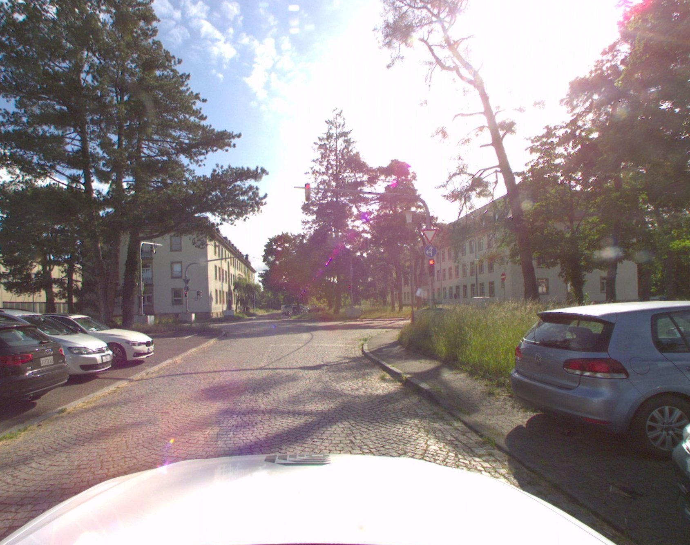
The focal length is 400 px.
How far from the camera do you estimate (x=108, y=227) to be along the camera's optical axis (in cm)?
1797

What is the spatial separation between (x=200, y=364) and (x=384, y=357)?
16.7 ft

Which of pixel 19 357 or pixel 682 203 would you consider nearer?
pixel 19 357

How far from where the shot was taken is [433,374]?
807 cm

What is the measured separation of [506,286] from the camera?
57436 mm

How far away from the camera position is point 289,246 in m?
61.6

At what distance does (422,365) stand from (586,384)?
5.28 m

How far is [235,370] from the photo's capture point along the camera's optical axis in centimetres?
937

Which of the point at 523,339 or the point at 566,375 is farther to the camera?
the point at 523,339

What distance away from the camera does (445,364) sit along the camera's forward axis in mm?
9432

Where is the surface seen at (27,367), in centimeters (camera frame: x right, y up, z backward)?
(-474, -138, -523)

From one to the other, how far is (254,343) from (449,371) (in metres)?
10.1

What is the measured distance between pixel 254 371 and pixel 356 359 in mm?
3534

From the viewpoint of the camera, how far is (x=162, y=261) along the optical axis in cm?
4943

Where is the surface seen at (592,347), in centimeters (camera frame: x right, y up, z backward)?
(243, -76, -431)

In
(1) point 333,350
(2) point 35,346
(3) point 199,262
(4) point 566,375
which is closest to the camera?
(4) point 566,375

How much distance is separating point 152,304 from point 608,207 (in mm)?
47357

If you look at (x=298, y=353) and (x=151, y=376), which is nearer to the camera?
(x=151, y=376)

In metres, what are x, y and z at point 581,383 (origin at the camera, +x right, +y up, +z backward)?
(2.33, -1.11, -4.27)

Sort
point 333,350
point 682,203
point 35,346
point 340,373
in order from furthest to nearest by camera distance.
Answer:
1. point 682,203
2. point 333,350
3. point 340,373
4. point 35,346

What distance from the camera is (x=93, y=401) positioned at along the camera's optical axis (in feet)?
21.5

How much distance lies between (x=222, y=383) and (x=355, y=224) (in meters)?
37.3

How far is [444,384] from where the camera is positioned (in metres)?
7.14
